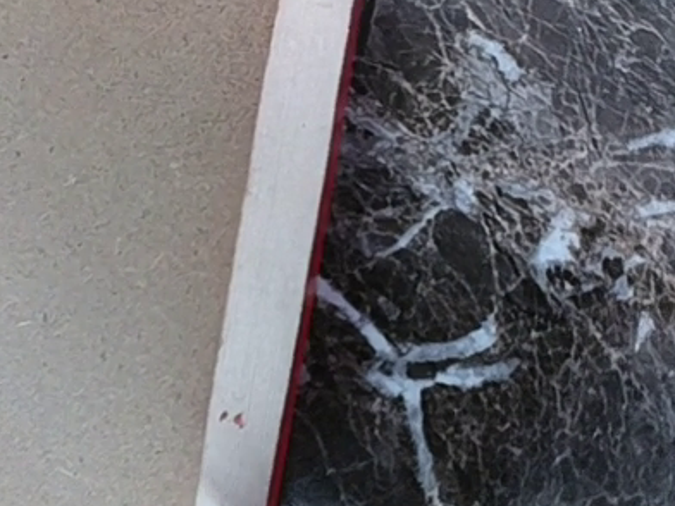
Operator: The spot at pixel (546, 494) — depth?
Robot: Roughly 5 inches
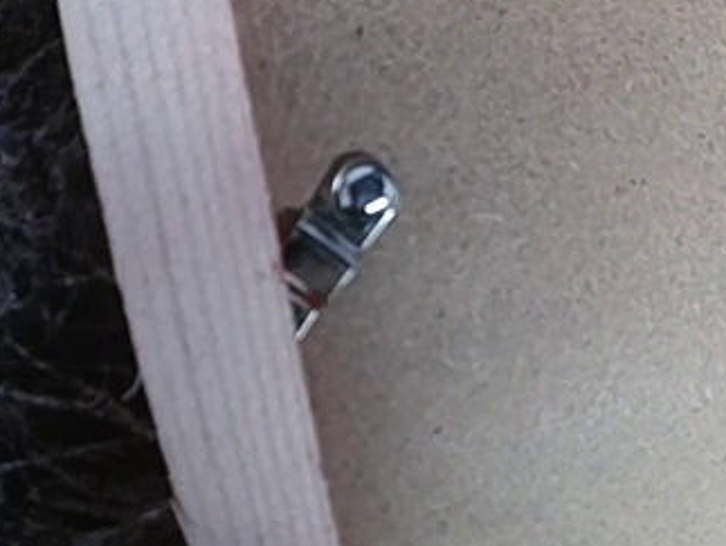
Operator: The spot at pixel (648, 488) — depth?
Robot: Roughly 4 inches
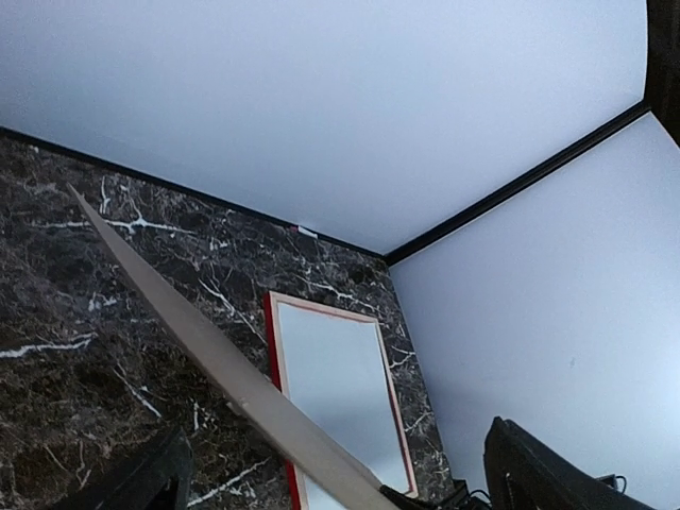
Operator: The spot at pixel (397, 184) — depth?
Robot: Roughly 33 inches
